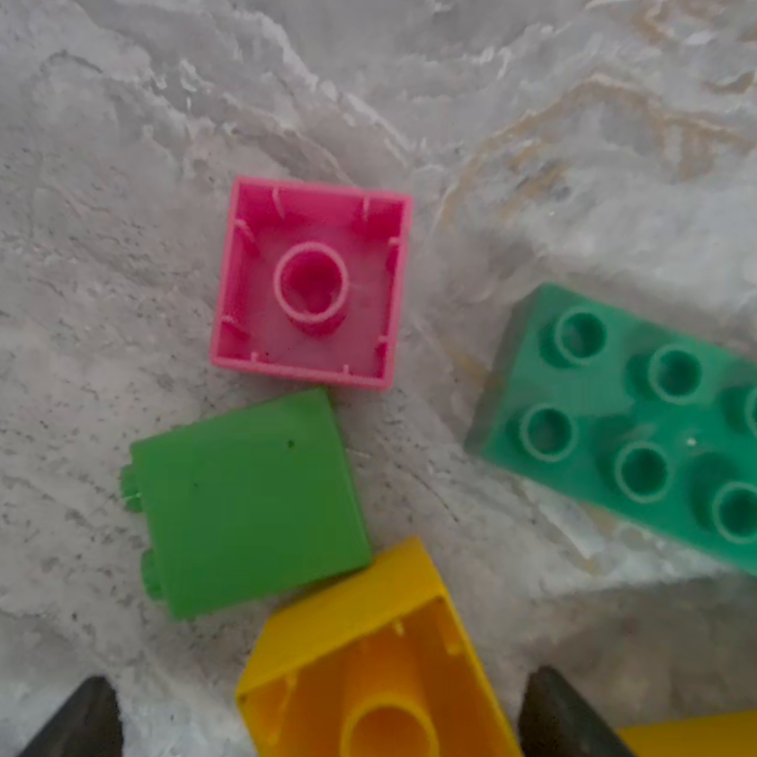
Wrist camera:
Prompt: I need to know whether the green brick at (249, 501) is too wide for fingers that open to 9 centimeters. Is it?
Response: no

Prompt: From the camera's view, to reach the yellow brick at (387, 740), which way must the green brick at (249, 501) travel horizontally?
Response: right

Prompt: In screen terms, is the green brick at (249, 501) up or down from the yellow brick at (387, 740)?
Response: up

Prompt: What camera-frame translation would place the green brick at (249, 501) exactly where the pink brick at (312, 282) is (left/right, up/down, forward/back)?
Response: 1.1 centimeters right, 3.7 centimeters up, 0.2 centimeters forward

